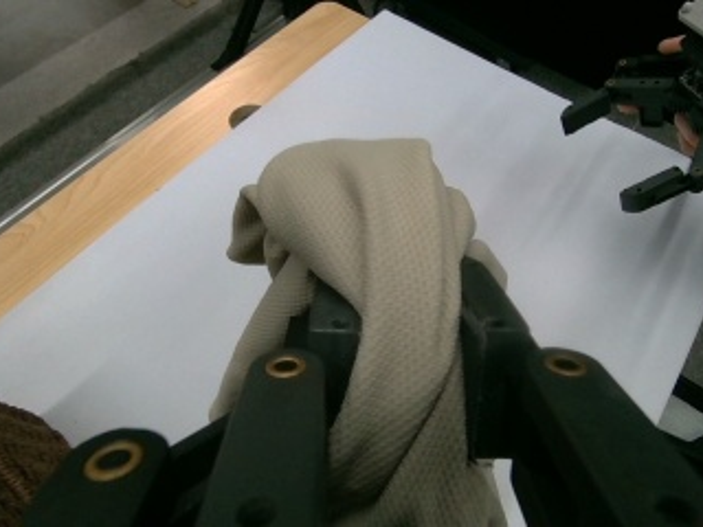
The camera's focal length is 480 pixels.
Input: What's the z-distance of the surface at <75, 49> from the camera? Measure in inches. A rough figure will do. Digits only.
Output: 58
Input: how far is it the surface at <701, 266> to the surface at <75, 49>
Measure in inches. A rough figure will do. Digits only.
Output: 67
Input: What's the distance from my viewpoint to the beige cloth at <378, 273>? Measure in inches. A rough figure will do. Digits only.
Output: 3
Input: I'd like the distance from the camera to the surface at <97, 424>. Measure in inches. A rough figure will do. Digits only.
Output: 15
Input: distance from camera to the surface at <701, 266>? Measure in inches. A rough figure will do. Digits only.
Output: 18
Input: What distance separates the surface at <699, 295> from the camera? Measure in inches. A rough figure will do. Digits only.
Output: 18
